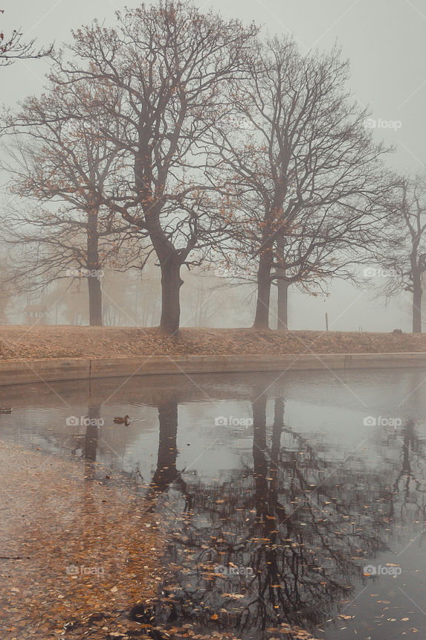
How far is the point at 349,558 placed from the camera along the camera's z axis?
5018 mm

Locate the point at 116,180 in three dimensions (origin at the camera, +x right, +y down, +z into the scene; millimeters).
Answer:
(-3799, -5409, 24560)

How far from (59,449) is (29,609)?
514 centimetres

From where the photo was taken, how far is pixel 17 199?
30258mm

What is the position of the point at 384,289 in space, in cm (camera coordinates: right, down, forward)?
(1208, -209, 4465)

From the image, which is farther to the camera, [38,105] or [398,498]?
[38,105]

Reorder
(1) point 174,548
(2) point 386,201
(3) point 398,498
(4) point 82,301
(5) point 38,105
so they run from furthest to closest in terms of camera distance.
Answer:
(4) point 82,301, (2) point 386,201, (5) point 38,105, (3) point 398,498, (1) point 174,548

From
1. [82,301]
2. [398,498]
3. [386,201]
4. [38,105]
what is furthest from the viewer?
[82,301]

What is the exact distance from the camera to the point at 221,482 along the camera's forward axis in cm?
740

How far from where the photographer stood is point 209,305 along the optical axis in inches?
2772

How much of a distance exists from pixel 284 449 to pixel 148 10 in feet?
72.3

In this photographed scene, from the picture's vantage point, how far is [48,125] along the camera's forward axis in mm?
25736

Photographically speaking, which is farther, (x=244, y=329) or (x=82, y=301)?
(x=82, y=301)

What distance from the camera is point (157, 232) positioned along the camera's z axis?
25.2 m

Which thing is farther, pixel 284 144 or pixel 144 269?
pixel 144 269

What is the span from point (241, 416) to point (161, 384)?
5890 mm

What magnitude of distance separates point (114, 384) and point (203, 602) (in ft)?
45.7

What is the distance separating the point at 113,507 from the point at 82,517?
18.1 inches

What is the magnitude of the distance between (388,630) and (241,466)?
461 centimetres

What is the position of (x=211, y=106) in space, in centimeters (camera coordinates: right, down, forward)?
(-10, -874, 2638)

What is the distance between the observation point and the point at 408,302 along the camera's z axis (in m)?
73.2

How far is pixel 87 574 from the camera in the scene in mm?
4492

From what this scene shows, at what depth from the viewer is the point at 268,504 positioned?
6.54 m
